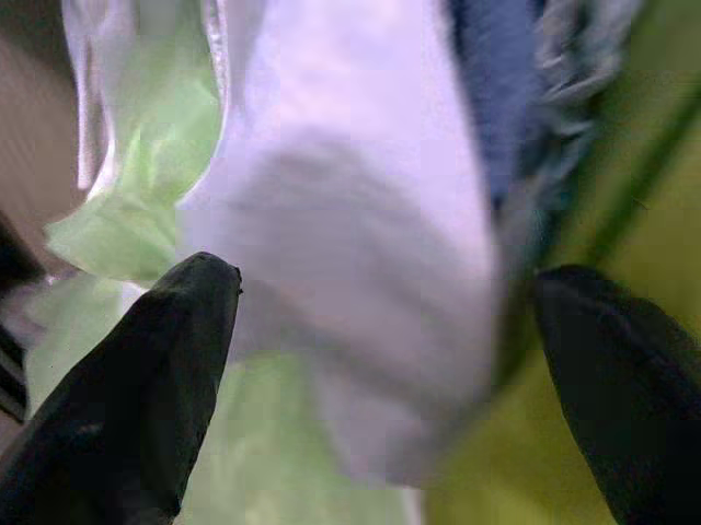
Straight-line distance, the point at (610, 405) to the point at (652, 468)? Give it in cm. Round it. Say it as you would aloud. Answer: one centimetre
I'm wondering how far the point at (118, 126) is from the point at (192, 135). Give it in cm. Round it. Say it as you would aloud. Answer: four centimetres
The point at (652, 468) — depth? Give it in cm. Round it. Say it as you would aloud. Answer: seven centimetres
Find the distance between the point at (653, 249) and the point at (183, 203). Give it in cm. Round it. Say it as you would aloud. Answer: fifteen centimetres
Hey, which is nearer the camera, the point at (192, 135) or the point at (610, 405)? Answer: the point at (610, 405)
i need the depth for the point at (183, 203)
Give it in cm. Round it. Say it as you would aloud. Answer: seventeen centimetres
